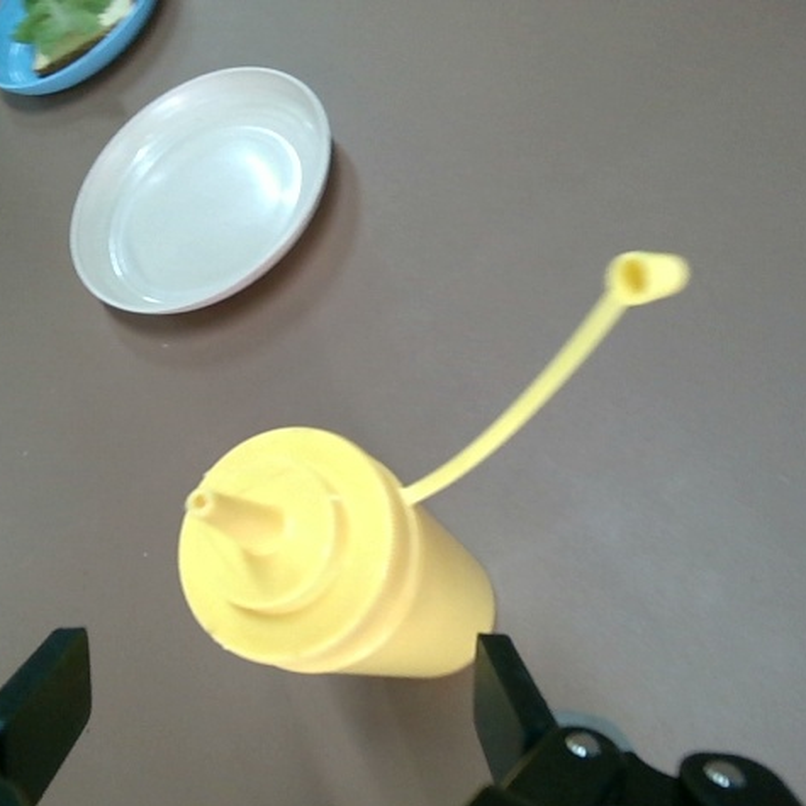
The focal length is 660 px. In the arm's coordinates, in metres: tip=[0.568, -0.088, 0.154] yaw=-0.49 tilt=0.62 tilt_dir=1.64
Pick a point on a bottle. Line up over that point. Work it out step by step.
Bottle: at (328, 554)
Going straight down, the gripper lands at: (288, 648)
Error right in the picture ≈ 0.017 m
Error up in the picture ≈ 0.019 m
Picture right, in the arm's axes = (cos(yaw), sin(yaw)) = (cos(-0.49), sin(-0.49)) = (0.882, -0.471)
Picture up, in the arm's axes = (-sin(yaw), cos(yaw)) = (0.471, 0.882)
Move = error right × picture right + error up × picture up = 0.017 × (0.882, -0.471) + 0.019 × (0.471, 0.882) = (0.024, 0.009) m
New position = tip + move = (0.568, -0.088) + (0.024, 0.009) = (0.592, -0.079) m
Length of the move = √(0.024² + 0.009²) = 0.026 m
Already lined up (within 0.02 m)? 0.026 ≥ 0.02, so no
